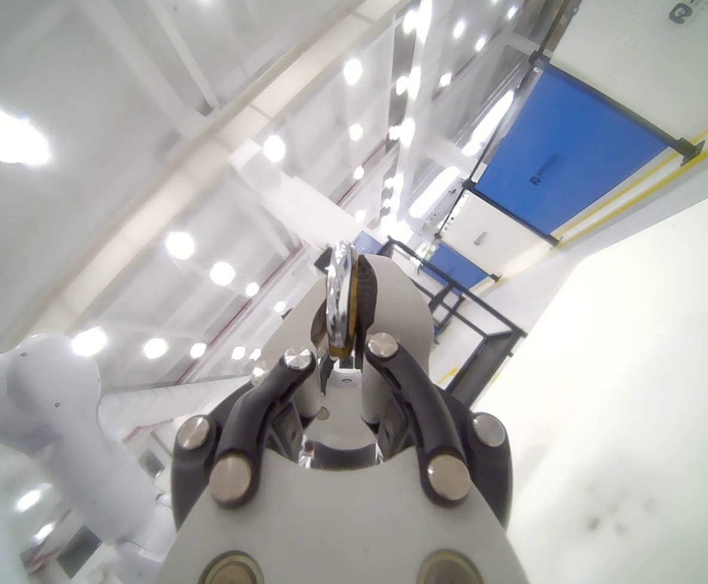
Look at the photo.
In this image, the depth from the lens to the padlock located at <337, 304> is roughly 0.11 m.
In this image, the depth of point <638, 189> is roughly 1.94 m.
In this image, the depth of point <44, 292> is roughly 2.42 m.
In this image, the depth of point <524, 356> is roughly 0.52 m.
